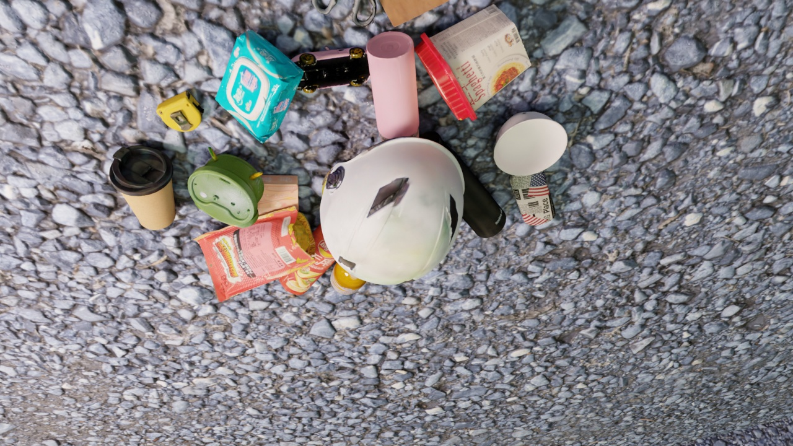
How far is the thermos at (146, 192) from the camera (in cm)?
91.9
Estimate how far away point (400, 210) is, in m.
0.801
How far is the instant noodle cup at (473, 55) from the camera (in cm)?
78.6
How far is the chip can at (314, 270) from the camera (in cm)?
108.1
